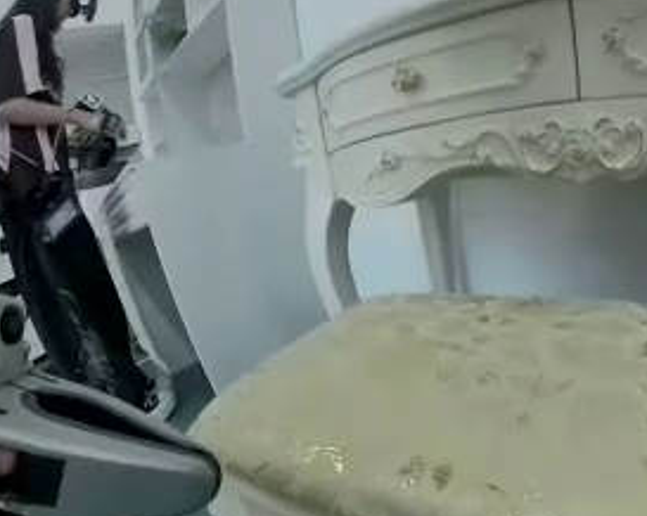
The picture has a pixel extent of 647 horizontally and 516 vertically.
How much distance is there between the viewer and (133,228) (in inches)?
43.18

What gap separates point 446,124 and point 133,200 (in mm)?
903

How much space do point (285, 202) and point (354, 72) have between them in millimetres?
747

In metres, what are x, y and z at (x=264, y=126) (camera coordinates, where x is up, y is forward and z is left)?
(0.406, 1.184, 0.191)

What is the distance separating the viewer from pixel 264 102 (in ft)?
3.873

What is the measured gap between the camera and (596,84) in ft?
0.951

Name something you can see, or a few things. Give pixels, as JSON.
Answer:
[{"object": "stool", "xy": [532, 417]}]

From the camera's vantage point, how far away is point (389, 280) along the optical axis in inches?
44.26

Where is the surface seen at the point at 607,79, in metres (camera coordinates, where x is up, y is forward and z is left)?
(0.199, 0.279, -0.254)

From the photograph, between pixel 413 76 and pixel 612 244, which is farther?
pixel 612 244

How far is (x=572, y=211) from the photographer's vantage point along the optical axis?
0.673m

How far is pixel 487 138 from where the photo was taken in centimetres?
39.2

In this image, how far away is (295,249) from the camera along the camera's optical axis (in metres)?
1.246

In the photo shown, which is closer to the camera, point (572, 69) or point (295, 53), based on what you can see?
point (572, 69)

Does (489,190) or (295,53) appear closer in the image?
(489,190)

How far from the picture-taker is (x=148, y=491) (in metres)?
0.128

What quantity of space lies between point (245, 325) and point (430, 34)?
36.93 inches

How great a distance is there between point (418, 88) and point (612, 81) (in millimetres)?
226
